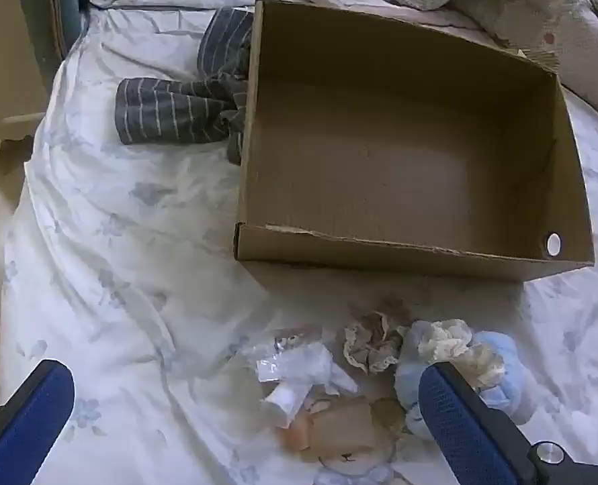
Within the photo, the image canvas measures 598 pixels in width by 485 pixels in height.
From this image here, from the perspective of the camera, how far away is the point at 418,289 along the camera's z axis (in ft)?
1.102

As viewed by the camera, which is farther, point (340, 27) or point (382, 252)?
point (340, 27)

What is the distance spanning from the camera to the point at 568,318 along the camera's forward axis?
0.342 m

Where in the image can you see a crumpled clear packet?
(295, 369)

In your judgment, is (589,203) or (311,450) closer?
(311,450)

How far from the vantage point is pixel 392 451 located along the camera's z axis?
25.0cm

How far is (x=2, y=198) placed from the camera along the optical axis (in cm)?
85.0

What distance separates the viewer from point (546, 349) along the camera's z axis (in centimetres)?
32.1

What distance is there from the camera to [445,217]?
36.6 centimetres

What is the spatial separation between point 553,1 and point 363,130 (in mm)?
583

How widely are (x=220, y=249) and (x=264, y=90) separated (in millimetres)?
160

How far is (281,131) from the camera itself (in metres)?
0.363

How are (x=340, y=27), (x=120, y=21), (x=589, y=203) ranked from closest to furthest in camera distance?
(x=340, y=27)
(x=589, y=203)
(x=120, y=21)

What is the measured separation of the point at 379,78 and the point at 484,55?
103 millimetres

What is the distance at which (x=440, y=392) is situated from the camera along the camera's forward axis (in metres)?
0.100

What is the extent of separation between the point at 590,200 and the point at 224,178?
459 mm

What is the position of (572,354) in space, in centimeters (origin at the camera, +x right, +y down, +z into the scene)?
(26.2, 10.3, 31.9)

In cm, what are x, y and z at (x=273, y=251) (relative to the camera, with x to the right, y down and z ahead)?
(-1.8, 0.7, 28.5)

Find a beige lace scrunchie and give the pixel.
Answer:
[375, 332]
